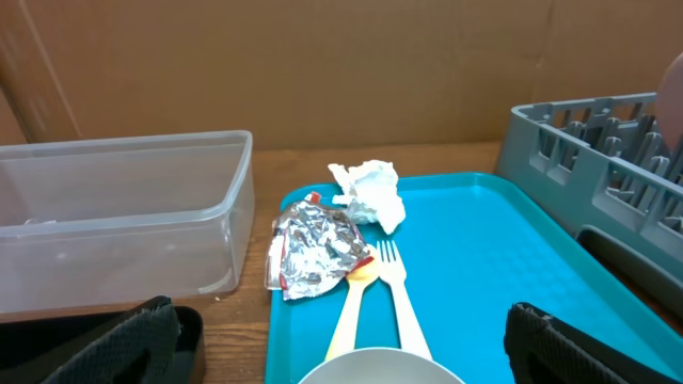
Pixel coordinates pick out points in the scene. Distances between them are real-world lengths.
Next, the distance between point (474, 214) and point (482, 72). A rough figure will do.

It comes to 274 millimetres.

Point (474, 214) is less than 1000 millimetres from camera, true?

yes

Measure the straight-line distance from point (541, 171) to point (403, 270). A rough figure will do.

~217 millimetres

